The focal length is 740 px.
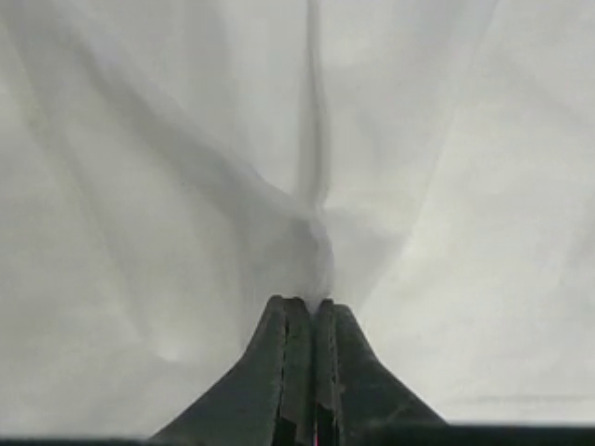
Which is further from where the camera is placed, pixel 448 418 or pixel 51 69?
pixel 448 418

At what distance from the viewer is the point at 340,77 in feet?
0.681

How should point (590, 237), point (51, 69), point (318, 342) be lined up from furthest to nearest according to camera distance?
point (590, 237), point (51, 69), point (318, 342)

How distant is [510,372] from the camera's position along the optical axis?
24.6 centimetres

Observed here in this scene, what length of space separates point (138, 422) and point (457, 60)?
5.69 inches

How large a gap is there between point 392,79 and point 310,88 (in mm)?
24

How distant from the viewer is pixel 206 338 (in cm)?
21.7

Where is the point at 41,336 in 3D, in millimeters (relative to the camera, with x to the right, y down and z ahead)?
(-73, 32, 211)

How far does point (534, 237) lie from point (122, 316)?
0.133 m

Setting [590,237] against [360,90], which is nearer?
[360,90]

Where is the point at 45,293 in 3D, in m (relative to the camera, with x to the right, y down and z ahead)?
(-0.071, 0.020, 0.208)

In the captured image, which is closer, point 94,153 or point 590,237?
point 94,153

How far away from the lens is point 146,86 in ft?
0.646

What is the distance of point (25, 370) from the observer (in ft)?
0.695

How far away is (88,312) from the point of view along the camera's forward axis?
211 mm

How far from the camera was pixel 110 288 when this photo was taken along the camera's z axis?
212mm

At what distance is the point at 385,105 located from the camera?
213 mm

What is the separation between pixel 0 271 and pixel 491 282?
149 millimetres

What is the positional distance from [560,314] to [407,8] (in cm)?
11.5

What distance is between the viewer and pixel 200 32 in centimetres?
19.8

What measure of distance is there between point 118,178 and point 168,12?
4.7 centimetres

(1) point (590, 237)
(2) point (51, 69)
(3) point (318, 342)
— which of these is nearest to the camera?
(3) point (318, 342)

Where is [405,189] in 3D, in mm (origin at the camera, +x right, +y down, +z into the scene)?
(33, -10, 221)
